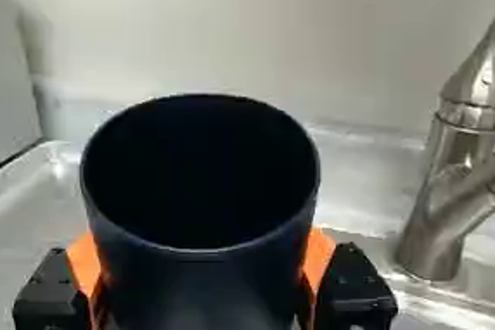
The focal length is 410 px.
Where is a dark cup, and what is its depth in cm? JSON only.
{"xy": [201, 182], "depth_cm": 18.1}
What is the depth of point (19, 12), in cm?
56.6
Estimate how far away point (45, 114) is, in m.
0.591
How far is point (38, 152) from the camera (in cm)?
55.6
